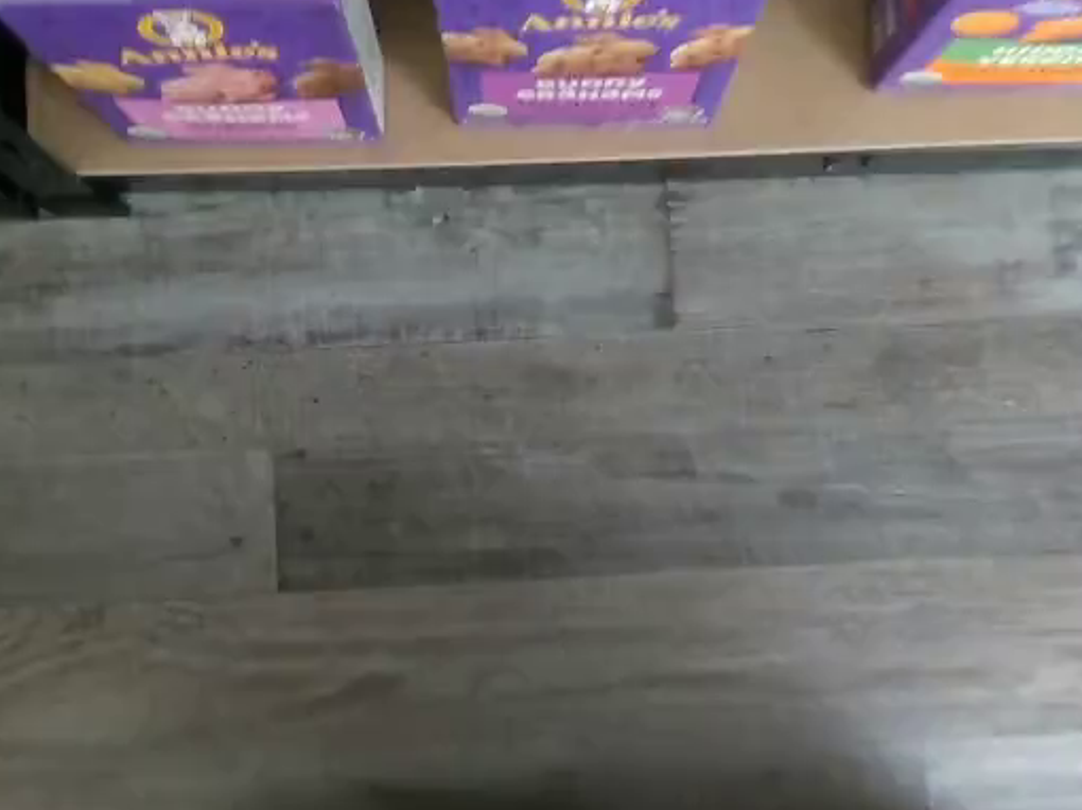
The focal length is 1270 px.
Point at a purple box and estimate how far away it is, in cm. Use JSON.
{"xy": [565, 30], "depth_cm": 55.9}
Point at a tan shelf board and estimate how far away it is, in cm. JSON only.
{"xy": [796, 96], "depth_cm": 69.1}
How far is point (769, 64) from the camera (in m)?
0.69
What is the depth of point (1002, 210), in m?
0.75
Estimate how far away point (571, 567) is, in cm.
74.2
